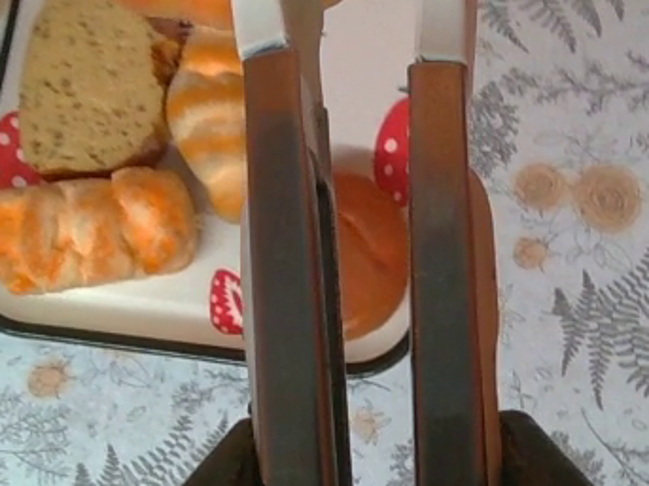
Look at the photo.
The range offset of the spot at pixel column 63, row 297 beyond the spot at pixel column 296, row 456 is thirty-five centimetres.
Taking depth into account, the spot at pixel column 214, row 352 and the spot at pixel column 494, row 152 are twenty centimetres apart.
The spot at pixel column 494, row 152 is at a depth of forty-three centimetres.
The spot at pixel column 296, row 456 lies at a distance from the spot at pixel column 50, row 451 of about thirty-nine centimetres.
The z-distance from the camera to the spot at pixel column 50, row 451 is forty-two centimetres.
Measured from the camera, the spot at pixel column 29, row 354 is forty-three centimetres away.
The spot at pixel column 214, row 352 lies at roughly forty-one centimetres from the camera.
